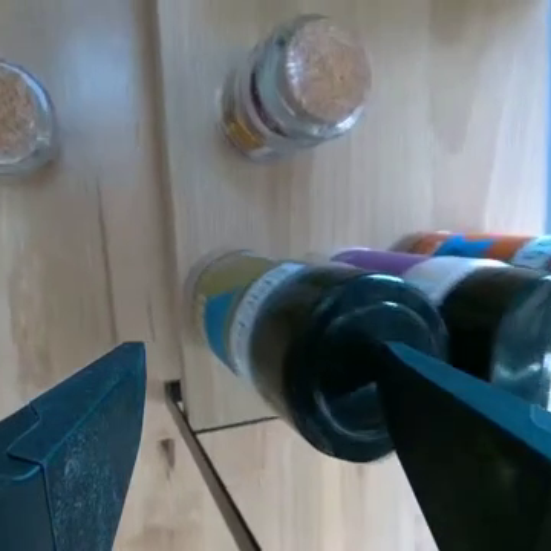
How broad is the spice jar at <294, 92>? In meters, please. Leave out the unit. 0.036
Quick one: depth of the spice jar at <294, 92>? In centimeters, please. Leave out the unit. 14.7
